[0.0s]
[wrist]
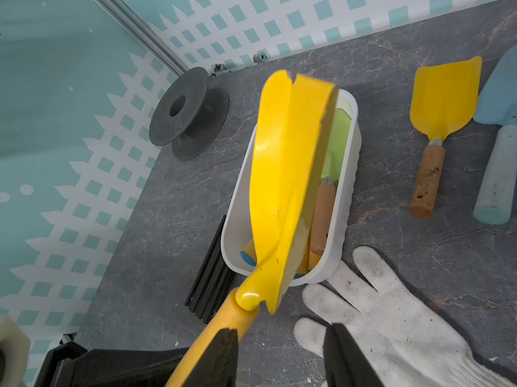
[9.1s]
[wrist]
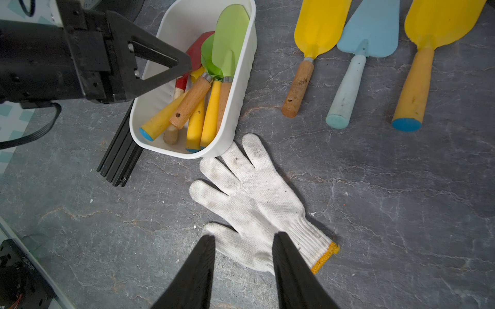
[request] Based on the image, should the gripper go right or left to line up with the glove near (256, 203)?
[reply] right
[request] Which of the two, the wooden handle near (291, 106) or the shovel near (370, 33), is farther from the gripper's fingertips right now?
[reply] the shovel
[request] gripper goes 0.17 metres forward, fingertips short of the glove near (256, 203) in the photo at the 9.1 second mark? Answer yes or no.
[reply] no
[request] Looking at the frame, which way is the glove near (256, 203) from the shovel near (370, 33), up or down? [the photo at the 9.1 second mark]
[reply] down
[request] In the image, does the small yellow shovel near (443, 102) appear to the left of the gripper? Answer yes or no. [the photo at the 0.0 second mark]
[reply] no
